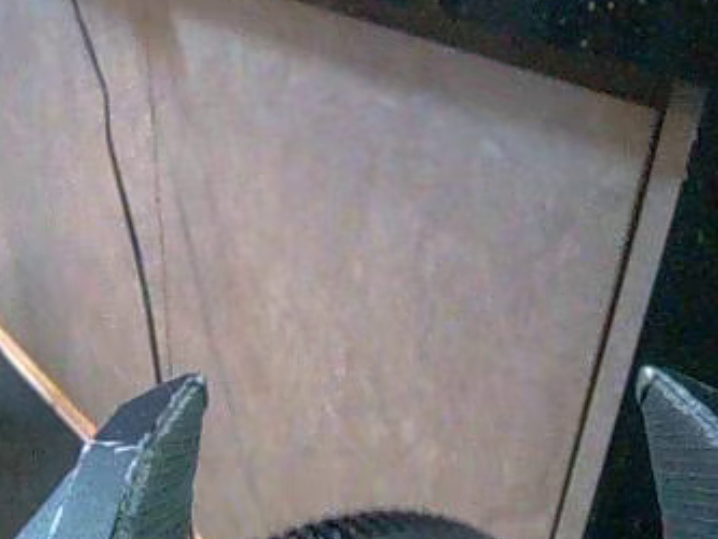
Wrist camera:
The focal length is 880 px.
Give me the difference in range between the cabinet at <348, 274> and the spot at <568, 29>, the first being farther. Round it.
10 in
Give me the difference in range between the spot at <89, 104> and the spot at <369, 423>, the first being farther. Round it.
8 in
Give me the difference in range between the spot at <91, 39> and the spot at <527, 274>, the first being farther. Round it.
13 in
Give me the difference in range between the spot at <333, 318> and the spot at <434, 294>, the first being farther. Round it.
4 in
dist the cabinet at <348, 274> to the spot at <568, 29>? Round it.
12 in
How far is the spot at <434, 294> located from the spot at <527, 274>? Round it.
3 in
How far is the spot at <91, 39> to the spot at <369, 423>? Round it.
19 in
